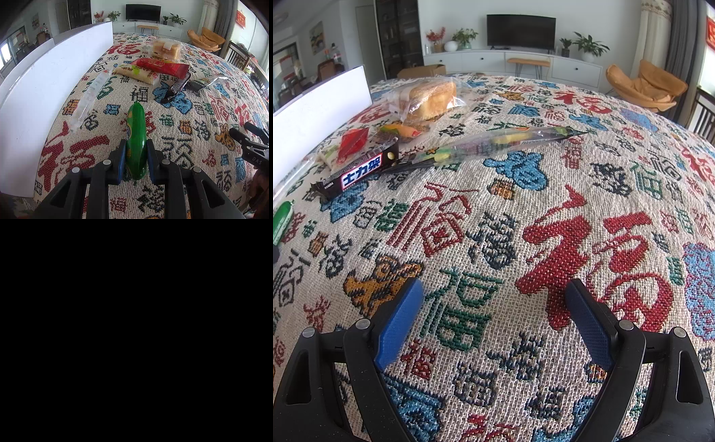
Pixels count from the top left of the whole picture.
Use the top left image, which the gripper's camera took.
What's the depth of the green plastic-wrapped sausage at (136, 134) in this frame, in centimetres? 10.9 cm
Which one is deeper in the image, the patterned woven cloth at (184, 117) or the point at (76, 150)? The patterned woven cloth at (184, 117)
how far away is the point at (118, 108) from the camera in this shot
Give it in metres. 0.158 m
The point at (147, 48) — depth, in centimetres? 24.8 cm
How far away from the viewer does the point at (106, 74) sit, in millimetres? 184 mm
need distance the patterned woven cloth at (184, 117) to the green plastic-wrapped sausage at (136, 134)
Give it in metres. 0.090 m
